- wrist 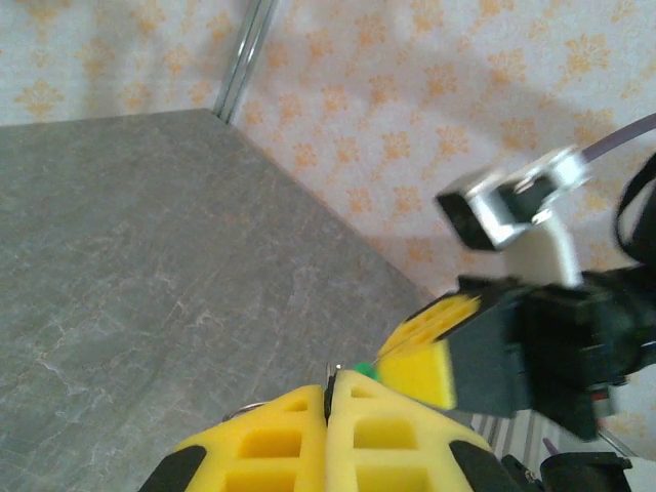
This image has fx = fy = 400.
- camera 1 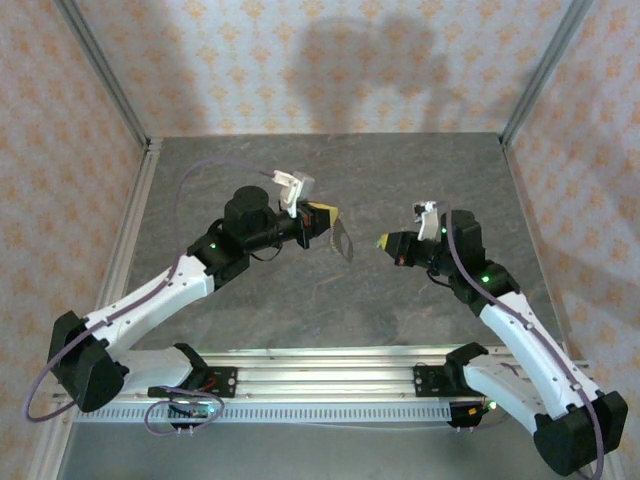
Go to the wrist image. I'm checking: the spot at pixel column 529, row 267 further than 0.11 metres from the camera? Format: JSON {"answer": true}
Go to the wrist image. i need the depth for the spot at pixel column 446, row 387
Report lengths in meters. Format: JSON {"answer_m": 0.194}
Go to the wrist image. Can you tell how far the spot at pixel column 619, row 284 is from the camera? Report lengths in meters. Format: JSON {"answer_m": 0.221}
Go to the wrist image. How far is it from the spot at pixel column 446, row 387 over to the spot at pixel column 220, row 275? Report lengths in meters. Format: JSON {"answer_m": 0.370}
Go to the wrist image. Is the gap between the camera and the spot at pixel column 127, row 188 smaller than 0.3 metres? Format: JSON {"answer": false}
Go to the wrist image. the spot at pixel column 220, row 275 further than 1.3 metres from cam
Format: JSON {"answer": false}
